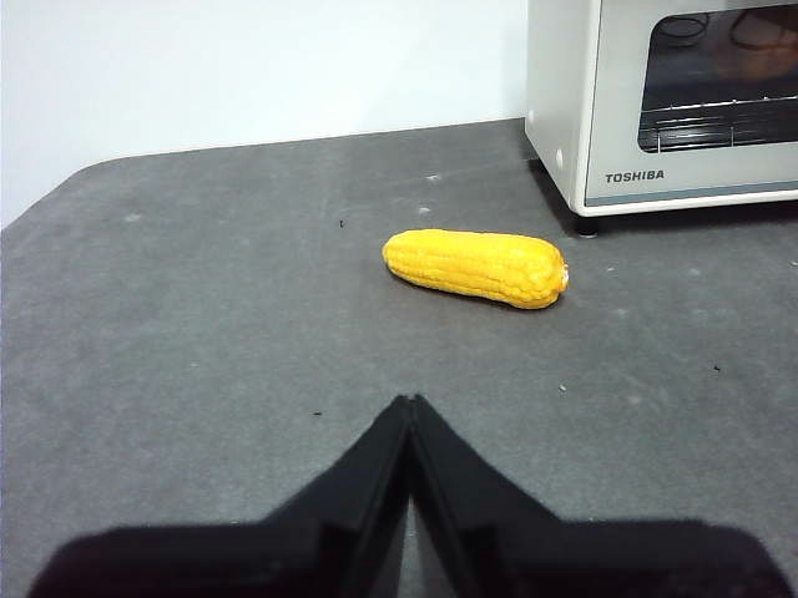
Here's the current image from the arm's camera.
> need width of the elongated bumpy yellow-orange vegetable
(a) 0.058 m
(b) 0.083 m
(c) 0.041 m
c
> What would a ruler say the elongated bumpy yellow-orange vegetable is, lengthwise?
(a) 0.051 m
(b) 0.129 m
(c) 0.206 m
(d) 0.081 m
b
